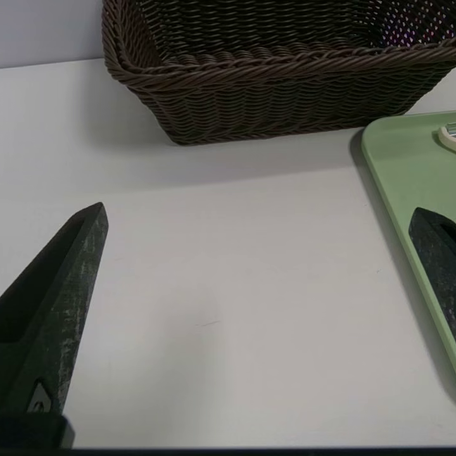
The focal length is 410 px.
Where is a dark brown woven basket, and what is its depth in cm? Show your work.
Location: (303, 69)
Endpoints: (108, 72), (449, 72)
Size in the image = 449 − 108 = 341 px
Real size ≈ 26.1 cm
Distance from the camera = focal length × real size ÷ size in the image = 410 × 26.1 ÷ 341 = 31.4 cm
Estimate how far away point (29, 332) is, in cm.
7.4
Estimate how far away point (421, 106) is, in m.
0.41
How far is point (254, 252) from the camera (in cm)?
31.4
